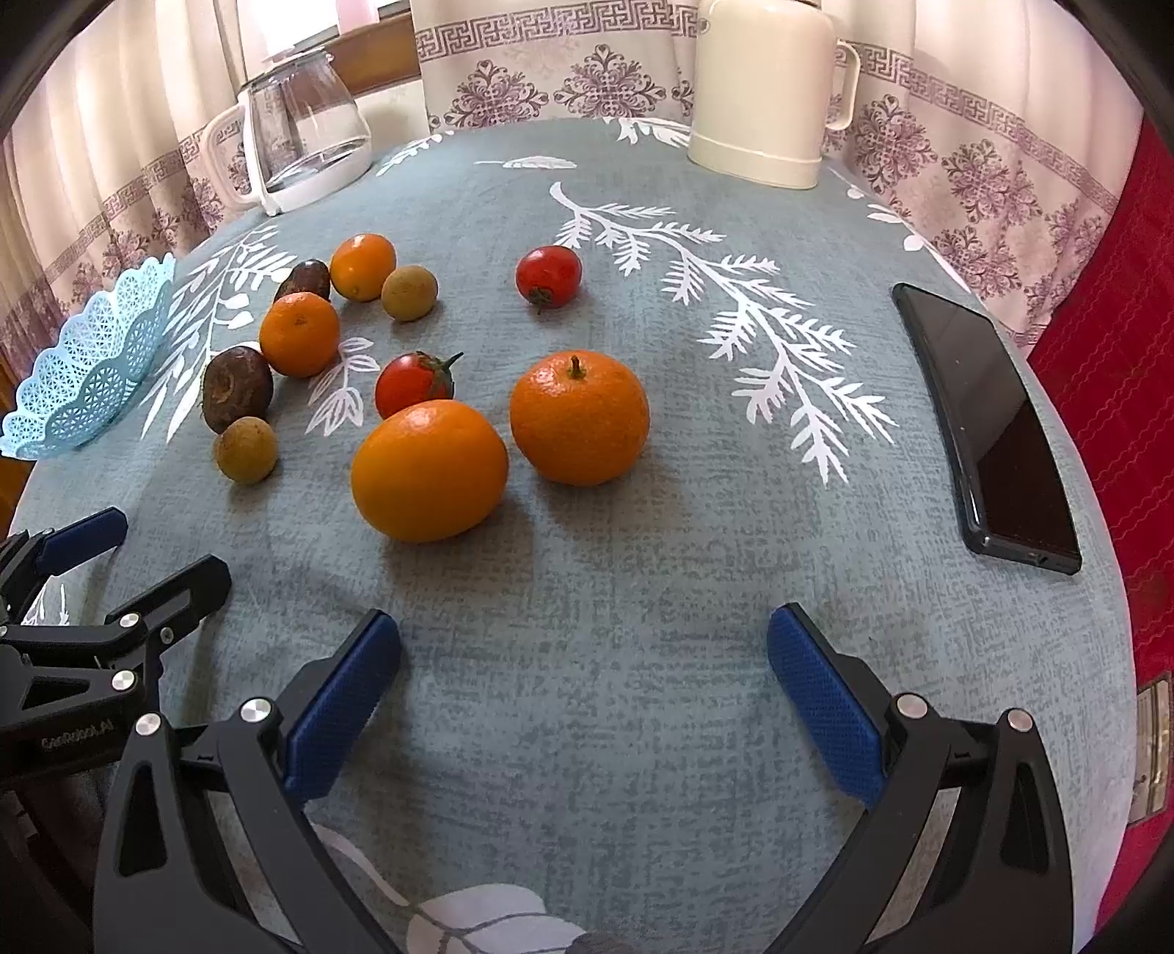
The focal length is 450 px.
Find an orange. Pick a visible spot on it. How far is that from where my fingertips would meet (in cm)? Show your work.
Where the fingertips would meet: pixel (586, 608), depth ≈ 12.9 cm
Orange: pixel (430, 472), depth ≈ 10.8 cm
Ahead = object depth - fingertip depth = 10.8 - 12.9 = -2.1 cm
Right of the fingertips ≈ -3.9 cm
Down from the fingertips ≈ -3.9 cm
Total distance = √(ahead² + right² + down²) = √((-2.1)² + (-3.9)² + (-3.9)²) = 5.9 cm
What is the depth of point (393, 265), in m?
0.20
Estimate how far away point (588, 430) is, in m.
0.12
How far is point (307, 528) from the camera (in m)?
0.13
